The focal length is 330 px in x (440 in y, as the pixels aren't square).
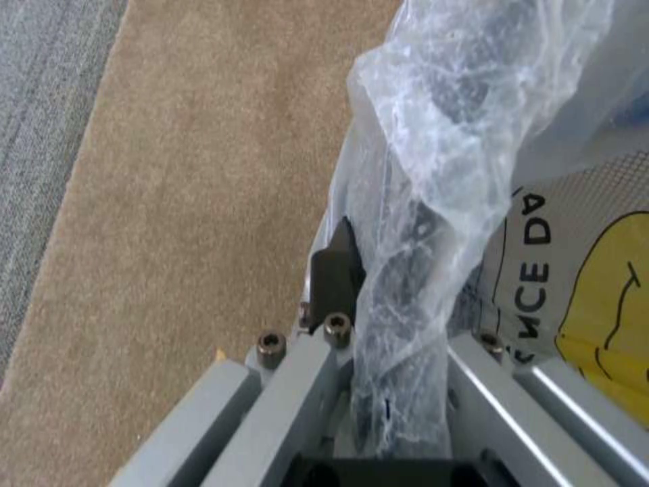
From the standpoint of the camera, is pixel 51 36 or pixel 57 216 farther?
pixel 51 36

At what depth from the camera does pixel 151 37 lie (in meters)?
0.547

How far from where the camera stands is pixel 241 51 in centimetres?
53.6

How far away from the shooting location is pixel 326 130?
485 millimetres

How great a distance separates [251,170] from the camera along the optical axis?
465 mm

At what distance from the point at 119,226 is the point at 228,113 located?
19.3 centimetres

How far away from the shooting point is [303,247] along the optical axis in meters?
0.427

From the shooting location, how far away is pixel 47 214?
449 mm

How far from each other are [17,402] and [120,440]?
0.128 metres

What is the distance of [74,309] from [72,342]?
3.1 cm

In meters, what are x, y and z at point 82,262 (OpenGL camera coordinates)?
(-0.313, -0.016, -0.423)

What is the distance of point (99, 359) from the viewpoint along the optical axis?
38.4 centimetres

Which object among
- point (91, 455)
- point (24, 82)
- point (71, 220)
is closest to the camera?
point (91, 455)

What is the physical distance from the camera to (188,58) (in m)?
0.532

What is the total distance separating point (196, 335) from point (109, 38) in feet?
1.424

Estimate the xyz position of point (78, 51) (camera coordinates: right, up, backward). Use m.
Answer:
(-0.413, 0.246, -0.547)

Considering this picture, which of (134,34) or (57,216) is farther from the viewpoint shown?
(134,34)

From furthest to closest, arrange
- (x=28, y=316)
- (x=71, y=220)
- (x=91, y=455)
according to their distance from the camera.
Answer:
(x=71, y=220)
(x=28, y=316)
(x=91, y=455)

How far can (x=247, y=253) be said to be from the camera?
42.6 cm

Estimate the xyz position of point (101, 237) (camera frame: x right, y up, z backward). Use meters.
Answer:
(-0.295, 0.008, -0.433)

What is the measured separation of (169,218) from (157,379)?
158mm

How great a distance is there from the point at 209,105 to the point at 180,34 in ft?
0.436
